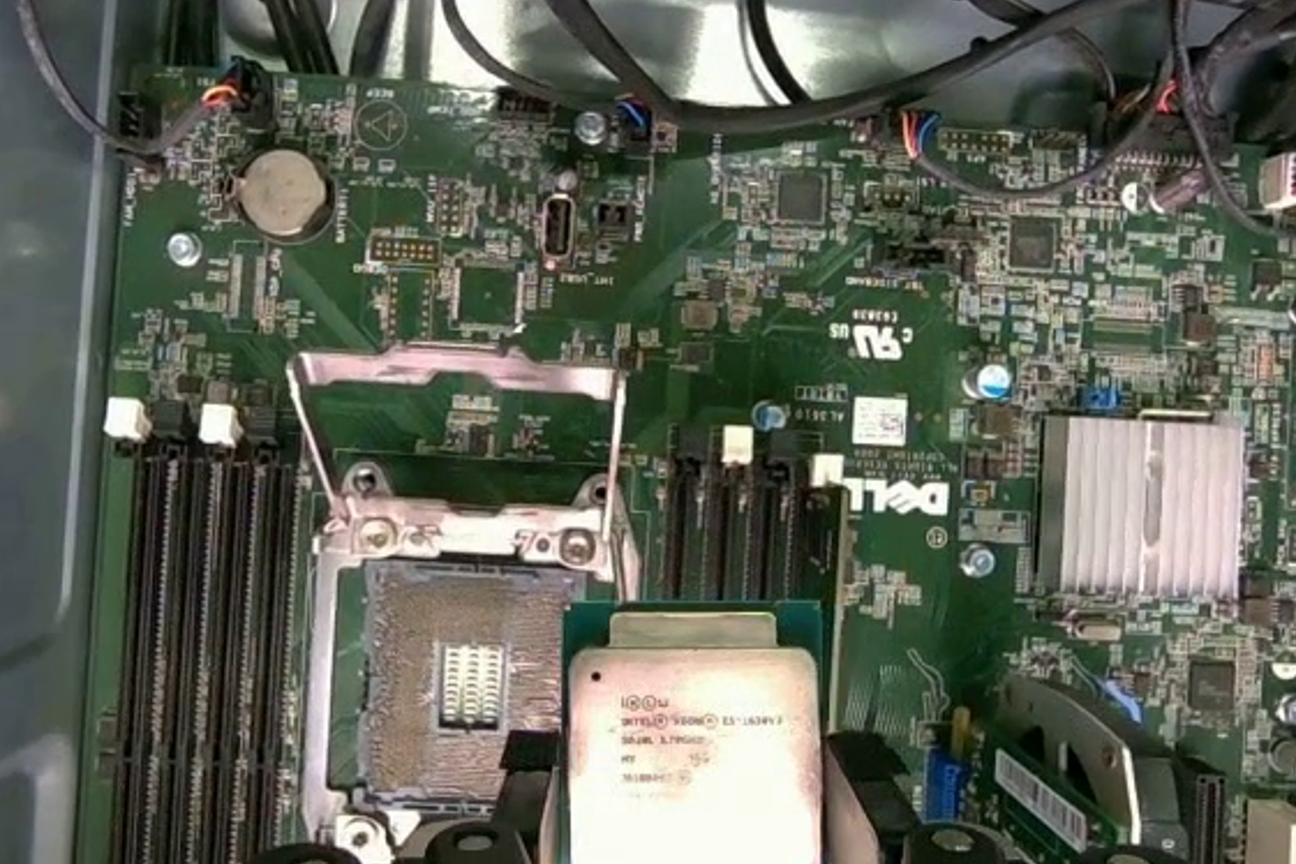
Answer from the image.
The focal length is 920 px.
Check this for me: is the silver heatsink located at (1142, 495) wider than 4 inches?
1) Yes
2) No
2) No
which way does the green motherboard located at (895, 329) need to move to get to the silver heatsink? left or right?
1) right
2) left
1) right
Looking at the picture, is the silver heatsink down or up from the green motherboard located at (895, 329)? Just say which.
1) down
2) up
1) down
